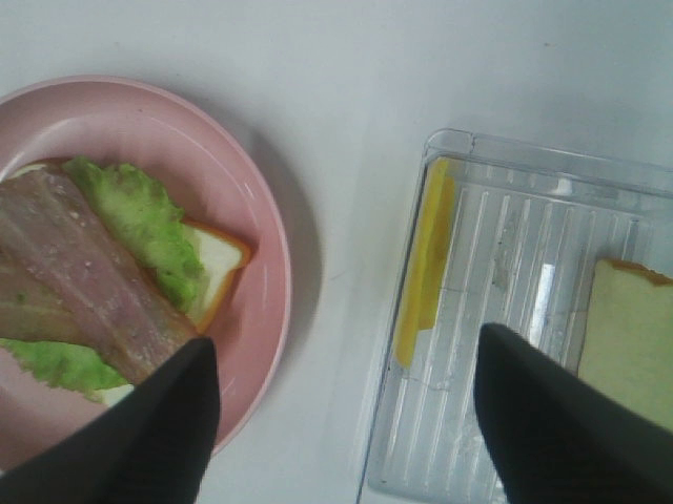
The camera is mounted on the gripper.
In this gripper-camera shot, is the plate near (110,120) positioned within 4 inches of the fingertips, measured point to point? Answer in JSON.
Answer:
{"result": false}
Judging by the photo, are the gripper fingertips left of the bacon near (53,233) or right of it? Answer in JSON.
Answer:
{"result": "right"}
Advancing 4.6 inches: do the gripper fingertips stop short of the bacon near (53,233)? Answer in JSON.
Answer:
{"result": true}
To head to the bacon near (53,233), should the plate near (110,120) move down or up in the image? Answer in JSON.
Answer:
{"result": "down"}
